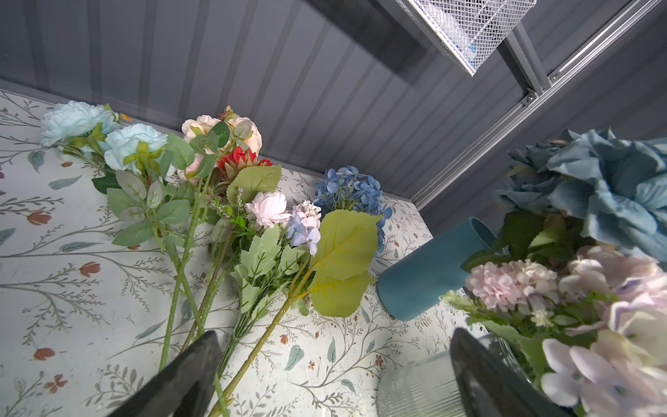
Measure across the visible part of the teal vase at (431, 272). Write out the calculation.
Real span ~ 22.3 cm
Endpoints: (383, 305), (492, 232)
Span in pixels = sqrt((492 - 383)**2 + (305 - 232)**2) = 131 px
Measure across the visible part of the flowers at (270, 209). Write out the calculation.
Real span ~ 4.3 cm
Endpoints: (253, 215), (286, 204)
Span in pixels = sqrt((286 - 253)**2 + (215 - 204)**2) = 35 px
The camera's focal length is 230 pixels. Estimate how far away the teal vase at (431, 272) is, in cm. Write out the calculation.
Depth = focal length * real span / span in pixels = 230 * 22.3 / 131 = 39.2 cm
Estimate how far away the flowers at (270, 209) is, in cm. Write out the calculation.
Depth = focal length * real span / span in pixels = 230 * 4.3 / 35 = 28.3 cm
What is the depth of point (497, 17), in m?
0.335
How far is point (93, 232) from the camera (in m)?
0.266
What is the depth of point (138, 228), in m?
0.261
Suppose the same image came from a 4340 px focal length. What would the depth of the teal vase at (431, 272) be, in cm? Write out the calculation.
Depth = focal length * real span / span in pixels = 4340 * 22.3 / 131 = 738.8 cm
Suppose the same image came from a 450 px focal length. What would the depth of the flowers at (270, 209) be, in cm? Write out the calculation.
Depth = focal length * real span / span in pixels = 450 * 4.3 / 35 = 55.3 cm
